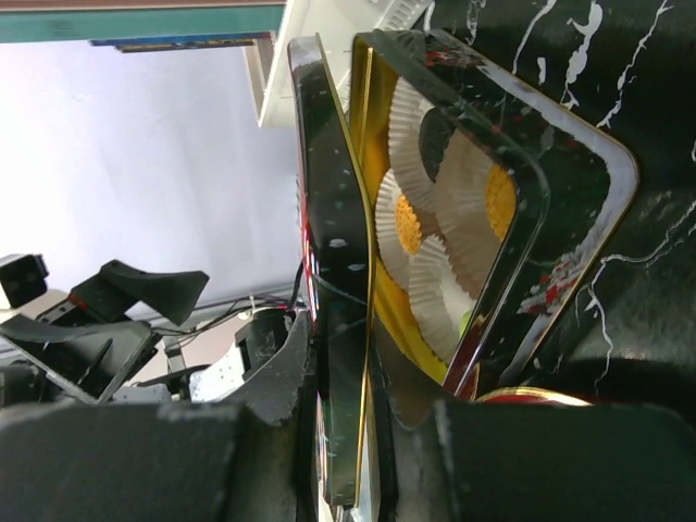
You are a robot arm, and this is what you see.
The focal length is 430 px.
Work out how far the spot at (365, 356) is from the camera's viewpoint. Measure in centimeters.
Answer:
11.5 centimeters.
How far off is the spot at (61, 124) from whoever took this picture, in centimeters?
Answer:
Looks like 56.1 centimeters.
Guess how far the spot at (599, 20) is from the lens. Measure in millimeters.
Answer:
About 159 millimeters.
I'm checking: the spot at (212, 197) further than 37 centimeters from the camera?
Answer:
yes
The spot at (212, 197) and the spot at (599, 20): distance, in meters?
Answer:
I'd say 0.657 meters.
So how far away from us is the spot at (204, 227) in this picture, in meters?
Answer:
About 0.765 meters.
